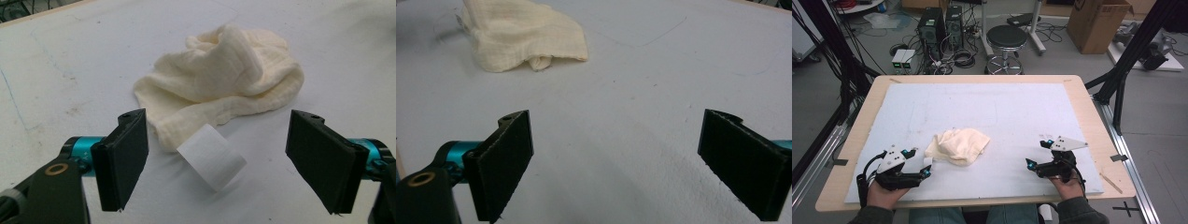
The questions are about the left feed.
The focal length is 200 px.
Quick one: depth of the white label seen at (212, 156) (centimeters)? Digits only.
14.4
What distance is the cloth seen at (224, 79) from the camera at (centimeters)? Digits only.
17.7
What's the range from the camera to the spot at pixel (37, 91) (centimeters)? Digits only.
22.6
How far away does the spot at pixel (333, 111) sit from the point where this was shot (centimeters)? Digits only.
19.8
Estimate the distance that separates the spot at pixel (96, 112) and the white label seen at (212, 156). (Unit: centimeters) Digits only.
13.1
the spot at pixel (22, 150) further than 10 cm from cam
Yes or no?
yes
